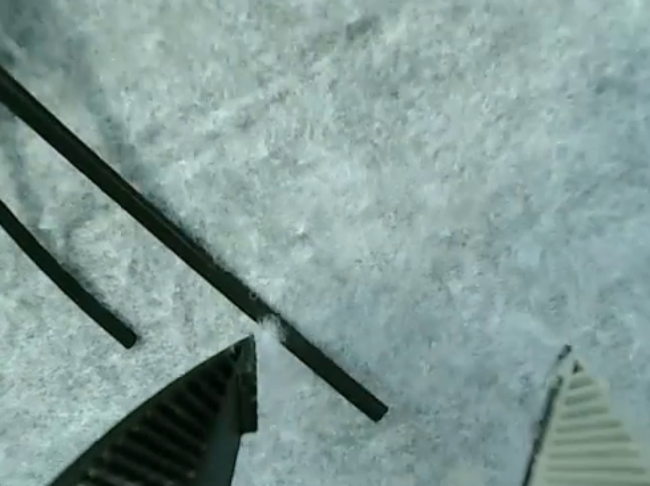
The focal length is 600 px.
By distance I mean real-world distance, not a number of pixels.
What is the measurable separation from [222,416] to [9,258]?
79 millimetres

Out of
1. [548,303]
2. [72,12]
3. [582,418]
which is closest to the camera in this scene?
[582,418]

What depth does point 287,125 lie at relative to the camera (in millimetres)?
137

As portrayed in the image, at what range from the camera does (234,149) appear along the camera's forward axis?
0.455 feet

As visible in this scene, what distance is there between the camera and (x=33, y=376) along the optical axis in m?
0.161

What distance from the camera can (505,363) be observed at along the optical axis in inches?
6.42

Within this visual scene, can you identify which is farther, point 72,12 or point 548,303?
point 548,303

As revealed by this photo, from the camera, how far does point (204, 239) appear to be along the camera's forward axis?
147mm

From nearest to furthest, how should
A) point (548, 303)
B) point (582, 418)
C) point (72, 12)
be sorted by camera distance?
1. point (582, 418)
2. point (72, 12)
3. point (548, 303)

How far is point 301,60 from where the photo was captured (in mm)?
132

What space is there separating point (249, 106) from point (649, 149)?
0.091m

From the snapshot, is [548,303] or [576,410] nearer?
[576,410]

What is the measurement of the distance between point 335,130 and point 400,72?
0.73 inches

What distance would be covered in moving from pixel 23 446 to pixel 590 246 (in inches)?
6.51

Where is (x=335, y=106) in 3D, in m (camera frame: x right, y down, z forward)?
(0.002, -0.030, 0.135)

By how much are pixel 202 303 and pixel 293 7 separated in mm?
74

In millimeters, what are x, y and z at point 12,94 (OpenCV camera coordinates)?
(-63, -30, 120)

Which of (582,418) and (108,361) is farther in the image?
(108,361)

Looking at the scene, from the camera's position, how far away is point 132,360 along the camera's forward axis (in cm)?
16.0

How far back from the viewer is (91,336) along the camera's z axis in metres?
0.157

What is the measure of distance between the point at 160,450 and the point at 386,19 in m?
0.096

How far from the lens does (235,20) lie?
128 mm

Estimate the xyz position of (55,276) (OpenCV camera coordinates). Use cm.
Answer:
(-6.7, 0.8, 14.7)
